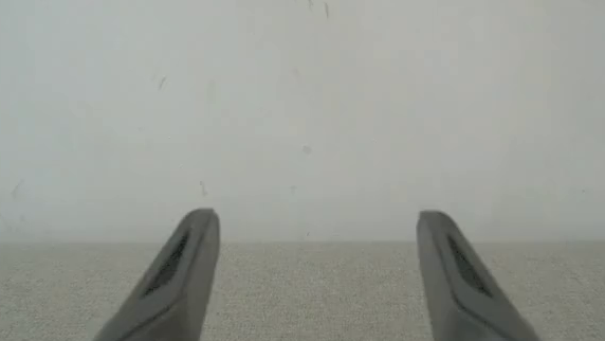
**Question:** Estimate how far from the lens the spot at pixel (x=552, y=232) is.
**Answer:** Close to 60.4 centimeters.

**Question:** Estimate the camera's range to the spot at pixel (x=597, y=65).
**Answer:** Approximately 51.9 centimeters.

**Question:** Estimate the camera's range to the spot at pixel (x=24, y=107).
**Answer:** Its depth is about 59.1 centimeters.

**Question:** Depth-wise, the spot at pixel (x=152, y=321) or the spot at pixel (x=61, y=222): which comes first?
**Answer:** The spot at pixel (x=152, y=321) is nearer.

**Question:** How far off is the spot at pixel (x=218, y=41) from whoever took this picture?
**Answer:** I'd estimate 54.0 centimeters.

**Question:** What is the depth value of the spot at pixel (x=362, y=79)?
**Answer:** Close to 54.5 centimeters.

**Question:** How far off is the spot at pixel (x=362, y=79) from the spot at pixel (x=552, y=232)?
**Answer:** My estimate is 29.0 centimeters.

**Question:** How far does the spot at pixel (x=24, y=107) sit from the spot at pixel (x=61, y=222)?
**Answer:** About 14.9 centimeters, straight-line.

